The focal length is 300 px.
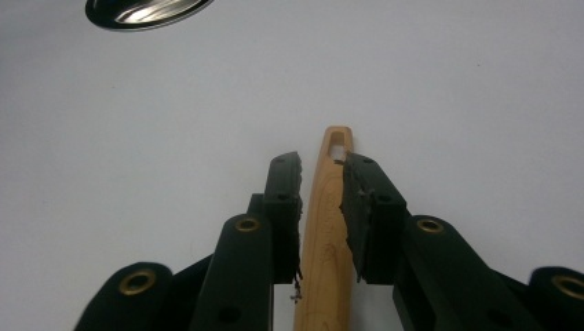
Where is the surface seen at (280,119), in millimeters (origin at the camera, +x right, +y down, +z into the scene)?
(-7, -32, 205)

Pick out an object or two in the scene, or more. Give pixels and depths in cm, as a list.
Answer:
- ladle [327,228]: 13.9 cm

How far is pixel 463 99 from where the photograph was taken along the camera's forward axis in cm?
20.0

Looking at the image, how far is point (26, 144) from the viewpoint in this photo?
0.698 ft

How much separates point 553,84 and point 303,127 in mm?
170

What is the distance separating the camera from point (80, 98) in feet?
0.772

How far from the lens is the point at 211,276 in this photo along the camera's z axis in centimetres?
5.7

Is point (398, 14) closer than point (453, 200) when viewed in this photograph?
No

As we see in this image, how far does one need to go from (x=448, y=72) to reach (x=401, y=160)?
0.088 m

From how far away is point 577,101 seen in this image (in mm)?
190

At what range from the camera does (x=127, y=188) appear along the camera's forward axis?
18.5 cm

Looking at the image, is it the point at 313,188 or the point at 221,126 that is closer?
the point at 313,188

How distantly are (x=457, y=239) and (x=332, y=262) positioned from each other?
0.229 ft

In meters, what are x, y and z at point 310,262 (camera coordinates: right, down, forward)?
(0.009, 0.042, 0.131)

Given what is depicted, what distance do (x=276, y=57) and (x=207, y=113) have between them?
75 millimetres

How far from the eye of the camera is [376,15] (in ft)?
0.858

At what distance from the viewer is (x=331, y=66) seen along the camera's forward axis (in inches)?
9.06

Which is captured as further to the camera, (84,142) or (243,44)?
(243,44)
